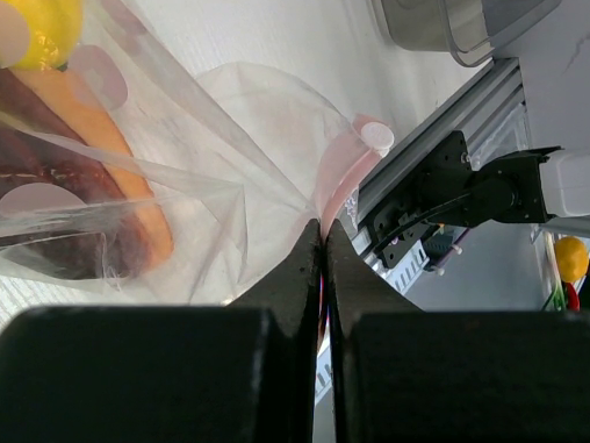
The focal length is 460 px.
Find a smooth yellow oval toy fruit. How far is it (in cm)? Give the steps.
Pixel: (573, 261)
Edge pixels: (556, 263), (588, 255)
Size in the image = √((588 - 556)² + (263 - 255)²) = 33 px
Actual size ≈ 5.9 cm
Depth = focal length × actual size / size in the image = 460 × 5.9 / 33 = 82.2 cm
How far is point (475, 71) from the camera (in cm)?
61.9
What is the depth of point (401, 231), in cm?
48.3
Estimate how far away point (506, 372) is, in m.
0.031
